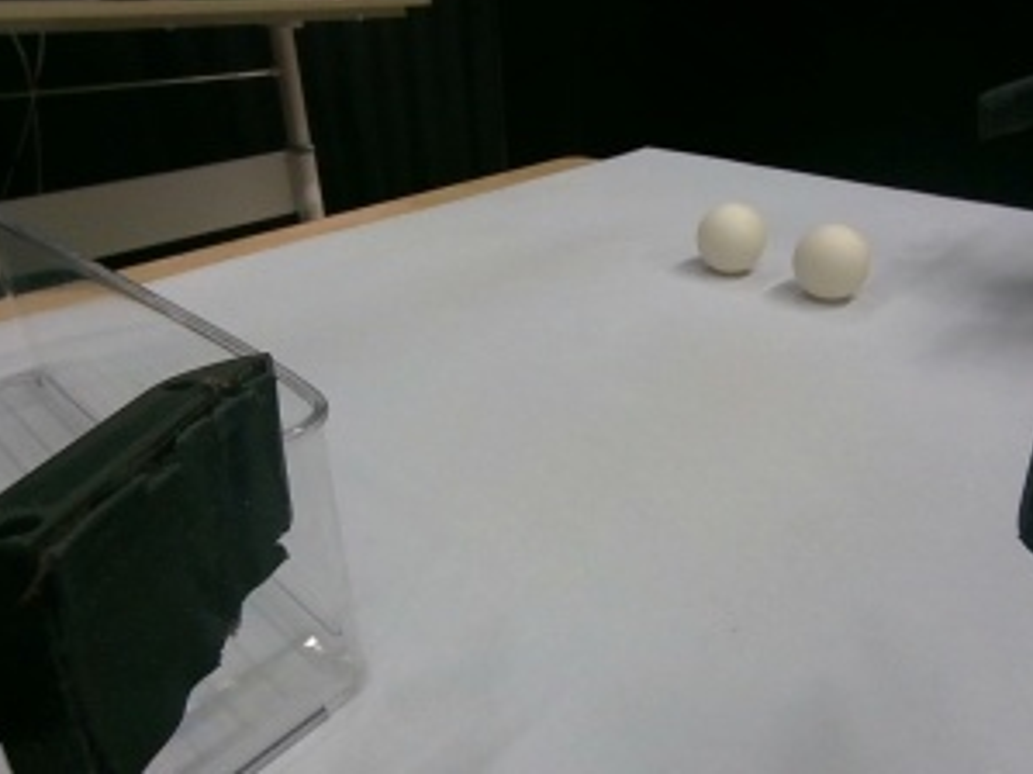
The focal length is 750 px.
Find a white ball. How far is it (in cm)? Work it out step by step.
Pixel: (830, 257)
Endpoints: (792, 262), (868, 262)
Size in the image = 868 - 792 = 76 px
Real size: about 3.8 cm
Depth = focal length * real size / size in the image = 750 * 3.8 / 76 = 37.5 cm
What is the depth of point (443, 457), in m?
0.28
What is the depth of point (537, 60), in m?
1.34
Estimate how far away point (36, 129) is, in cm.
138.8
